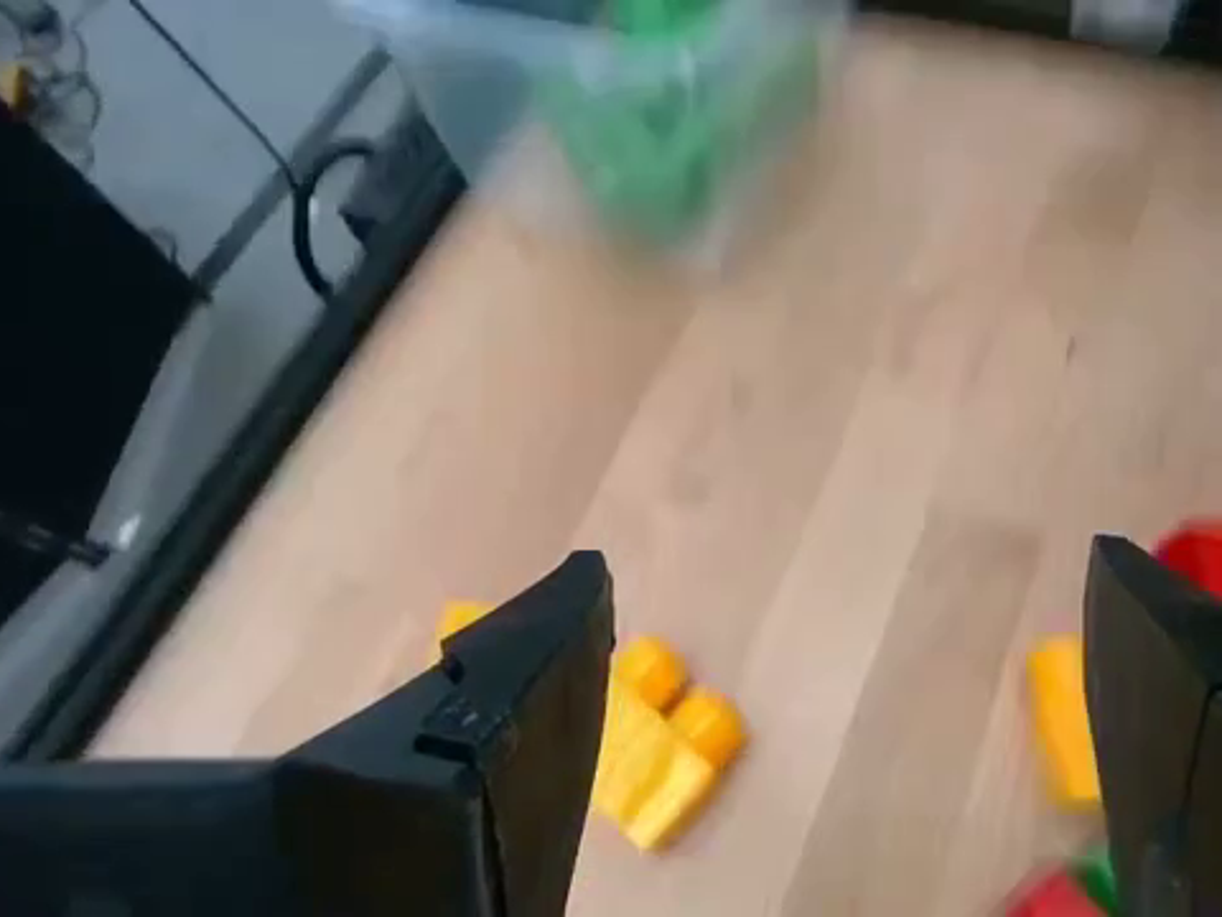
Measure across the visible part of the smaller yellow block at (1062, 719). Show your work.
Physical span ≈ 5.5 cm
Endpoints: (1053, 640), (1072, 805)
Apparent span = √((1072 - 1053)² + (805 - 640)²) = 166 px
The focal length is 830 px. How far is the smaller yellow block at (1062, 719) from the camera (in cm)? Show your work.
Depth = focal length · physical span / apparent span = 830 · 5.5 / 166 = 27.5 cm
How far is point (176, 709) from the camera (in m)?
0.361
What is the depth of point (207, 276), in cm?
162.2
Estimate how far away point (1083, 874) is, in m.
0.271
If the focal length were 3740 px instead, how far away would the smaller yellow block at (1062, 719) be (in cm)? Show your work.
Depth = focal length · physical span / apparent span = 3740 · 5.5 / 166 = 123.9 cm
